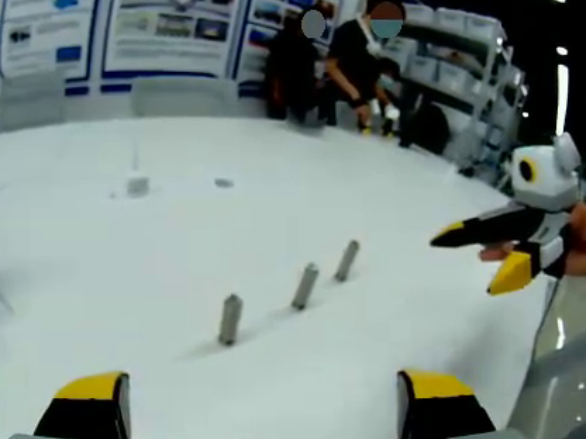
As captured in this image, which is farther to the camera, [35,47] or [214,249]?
[35,47]

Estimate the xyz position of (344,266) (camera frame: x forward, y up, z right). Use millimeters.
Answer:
(377, -60, 67)

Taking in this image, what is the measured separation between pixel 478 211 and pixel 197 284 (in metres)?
0.960

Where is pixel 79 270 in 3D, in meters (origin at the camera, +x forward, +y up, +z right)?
(0.272, -0.056, -0.239)

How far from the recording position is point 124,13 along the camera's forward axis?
136.9 centimetres

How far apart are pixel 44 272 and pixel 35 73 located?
1729 millimetres

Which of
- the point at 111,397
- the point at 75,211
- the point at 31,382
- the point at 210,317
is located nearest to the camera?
the point at 111,397

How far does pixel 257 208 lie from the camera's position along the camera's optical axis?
49.9 cm

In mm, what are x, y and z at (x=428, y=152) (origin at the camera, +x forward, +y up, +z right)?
(1700, 419, 851)

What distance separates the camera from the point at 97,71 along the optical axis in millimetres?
1484

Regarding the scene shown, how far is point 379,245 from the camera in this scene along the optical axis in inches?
19.58

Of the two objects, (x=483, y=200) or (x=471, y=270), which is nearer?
(x=471, y=270)

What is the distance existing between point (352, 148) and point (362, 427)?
102.4cm

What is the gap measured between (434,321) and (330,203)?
315mm

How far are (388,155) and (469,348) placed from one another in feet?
3.230

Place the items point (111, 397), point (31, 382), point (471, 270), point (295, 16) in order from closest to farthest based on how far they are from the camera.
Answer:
point (111, 397) → point (31, 382) → point (471, 270) → point (295, 16)

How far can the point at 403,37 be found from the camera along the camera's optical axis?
8.379 feet

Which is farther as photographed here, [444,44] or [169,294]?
[444,44]

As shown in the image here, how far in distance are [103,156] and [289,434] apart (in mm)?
624

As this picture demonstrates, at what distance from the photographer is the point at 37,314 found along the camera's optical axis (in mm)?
203

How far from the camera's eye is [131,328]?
236 millimetres

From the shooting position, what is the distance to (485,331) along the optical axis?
1.174 ft

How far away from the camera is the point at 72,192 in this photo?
40.2 centimetres
